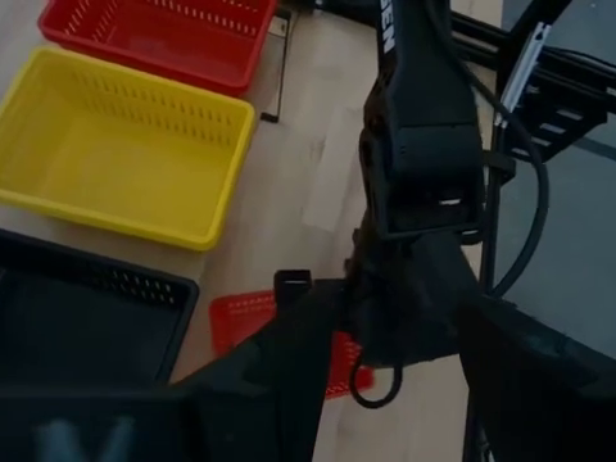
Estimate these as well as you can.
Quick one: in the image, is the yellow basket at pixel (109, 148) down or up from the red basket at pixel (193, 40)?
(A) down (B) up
(A) down
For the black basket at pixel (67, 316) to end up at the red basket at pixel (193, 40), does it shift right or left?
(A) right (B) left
(A) right
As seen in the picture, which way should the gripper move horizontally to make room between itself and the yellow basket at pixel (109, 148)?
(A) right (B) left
(A) right
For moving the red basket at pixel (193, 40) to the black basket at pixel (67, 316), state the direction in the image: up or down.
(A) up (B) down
(B) down
